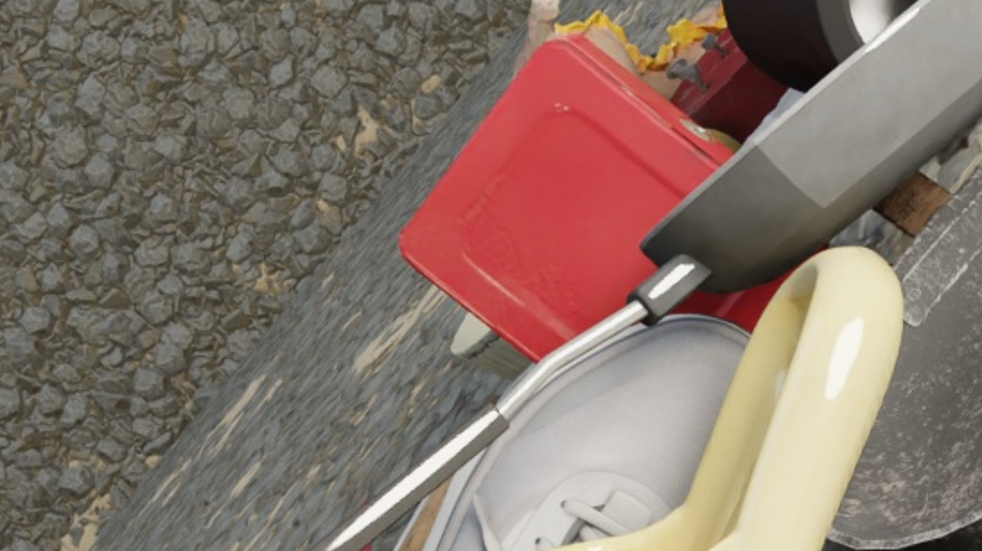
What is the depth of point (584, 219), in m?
0.678
